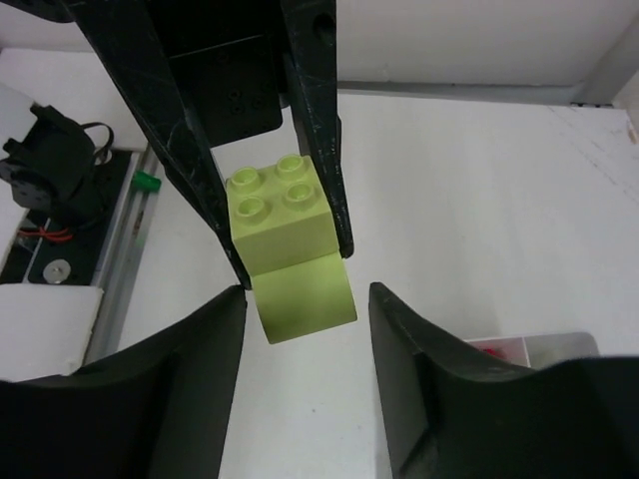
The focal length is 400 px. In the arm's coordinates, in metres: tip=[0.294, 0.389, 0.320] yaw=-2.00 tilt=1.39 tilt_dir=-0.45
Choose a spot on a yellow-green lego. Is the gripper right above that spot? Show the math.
Yellow-green lego: at (283, 227)
Going straight down, the gripper lands at: (307, 293)
Error right in the picture ≈ -0.009 m
Error up in the picture ≈ 0.006 m
Picture right, in the arm's axes = (cos(yaw), sin(yaw)) = (cos(-2.00), sin(-2.00)) = (-0.416, -0.909)
Picture up, in the arm's axes = (-sin(yaw), cos(yaw)) = (0.909, -0.416)
Move = error right × picture right + error up × picture up = -0.009 × (-0.416, -0.909) + 0.006 × (0.909, -0.416) = (0.009, 0.006) m
Goal = tip + move = (0.294, 0.389) + (0.009, 0.006) = (0.303, 0.395) m
Length of the move = √(0.009² + 0.006²) = 0.011 m
Lined up (within 0.02 m)? 0.011 < 0.02, so yes
